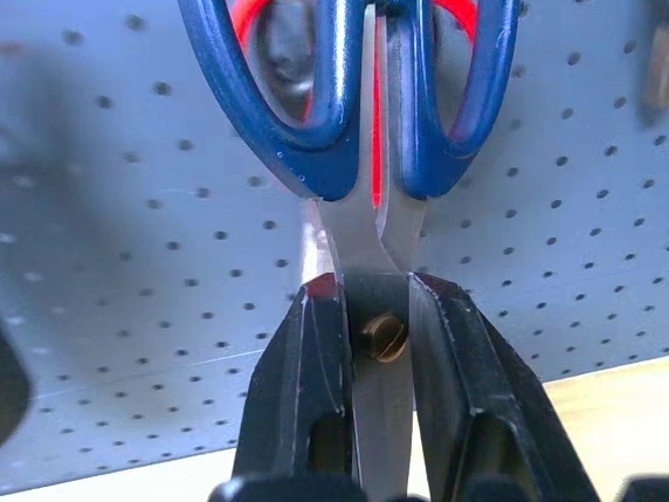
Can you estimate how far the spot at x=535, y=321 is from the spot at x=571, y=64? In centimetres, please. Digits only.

14.6

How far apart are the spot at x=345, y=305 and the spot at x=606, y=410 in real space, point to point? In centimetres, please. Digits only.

27.8

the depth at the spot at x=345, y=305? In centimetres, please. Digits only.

8.9

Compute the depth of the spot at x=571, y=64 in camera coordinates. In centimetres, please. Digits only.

17.9

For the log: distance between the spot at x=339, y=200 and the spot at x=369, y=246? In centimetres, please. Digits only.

1.2

